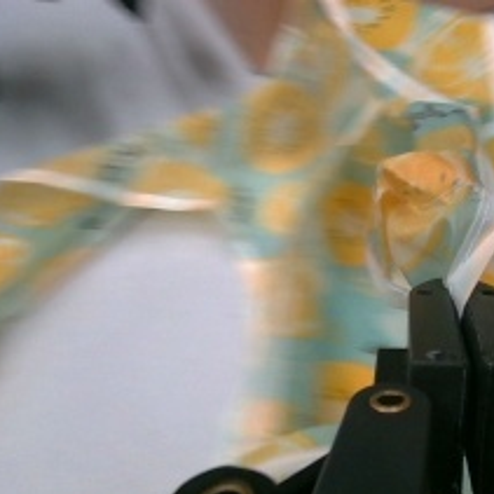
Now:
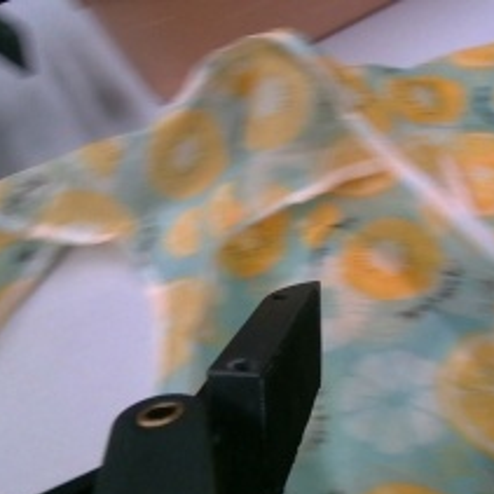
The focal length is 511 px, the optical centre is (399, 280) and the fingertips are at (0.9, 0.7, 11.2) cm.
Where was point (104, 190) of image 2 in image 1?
[200, 161]
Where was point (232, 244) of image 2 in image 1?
[334, 228]
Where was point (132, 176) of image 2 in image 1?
[227, 147]
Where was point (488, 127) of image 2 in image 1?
out of view
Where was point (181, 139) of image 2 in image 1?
[278, 113]
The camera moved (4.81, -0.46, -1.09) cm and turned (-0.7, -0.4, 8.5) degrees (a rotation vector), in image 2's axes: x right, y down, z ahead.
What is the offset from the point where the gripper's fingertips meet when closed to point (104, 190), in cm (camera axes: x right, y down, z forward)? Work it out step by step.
In image 1: (200, 161)
Lens distortion: small
Without the rotation = (200, 161) rotated by (0.7, 0.4, -8.5) degrees = (188, 185)
Parallax in x = 188 - 104 = 84 px
Pixels from centre = 188 - 399 = -211 px
Depth = (focal length · move right - pixels from centre · move ahead) / parallax = (511 · 4.81 - (-211) · (-1.09)) / 84 = (2457.91 - 229.99) / 84 = 2227.92 / 84 = 26.5 cm
Right of the camera ≈ -15.5 cm
Down from the camera ≈ -4.7 cm
From the fingertips = (right, down, depth) - fingertips = (-15.5, -4.7, 26.5) - (0.9, 0.7, 11.2) = (-16.4, -5.4, 15.3) cm
Between the fingers? no
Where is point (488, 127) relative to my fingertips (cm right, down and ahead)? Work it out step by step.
In image 1: out of view, so can't triangulate
Depth ≈ 25.4 cm
Right of the camera = (x - centre x) · depth / focal length = (488 - 399) · 25.4 / 511 = 4.4 cm
Down from the camera = (y - centre y) · depth / focal length = (127 - 280) · 25.4 / 511 = -7.6 cm
From the fingertips = (right, down, depth) - fingertips = (4.4, -7.6, 25.4) - (0.9, 0.7, 11.2) = (3.5, -8.3, 14.2) cm
Between the fingers? no
